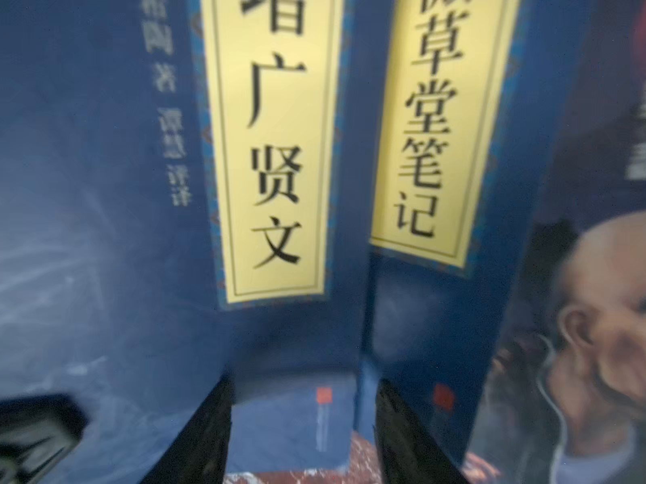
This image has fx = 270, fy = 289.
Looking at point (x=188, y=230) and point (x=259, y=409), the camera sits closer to point (x=188, y=230).
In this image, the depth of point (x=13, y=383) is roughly 6.9 cm.
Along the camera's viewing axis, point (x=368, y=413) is 11.0 cm out.
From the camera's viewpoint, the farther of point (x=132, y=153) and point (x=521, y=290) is point (x=521, y=290).
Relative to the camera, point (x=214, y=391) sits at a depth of 8.4 cm.
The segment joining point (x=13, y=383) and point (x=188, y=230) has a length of 6.4 cm.
